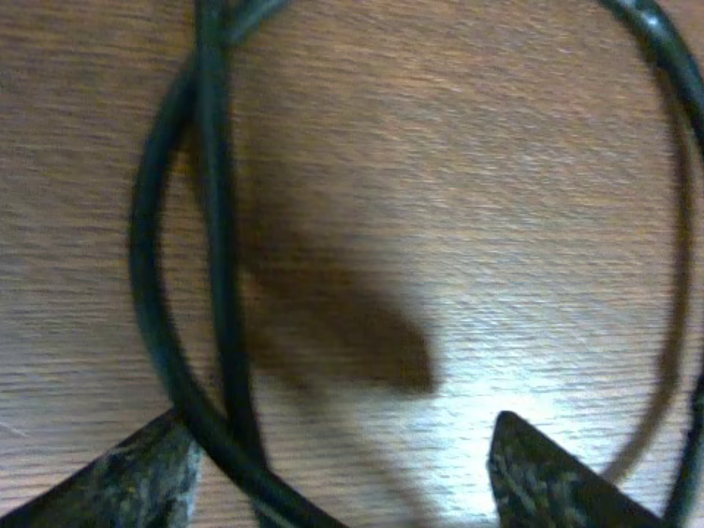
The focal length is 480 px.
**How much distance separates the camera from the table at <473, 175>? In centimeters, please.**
10.4 cm

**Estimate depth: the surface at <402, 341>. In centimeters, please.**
10.7 cm

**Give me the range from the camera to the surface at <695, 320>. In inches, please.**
4.8 in

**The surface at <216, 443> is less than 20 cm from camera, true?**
yes

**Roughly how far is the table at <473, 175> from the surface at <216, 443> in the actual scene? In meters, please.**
0.076 m

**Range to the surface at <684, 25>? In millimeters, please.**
107 mm

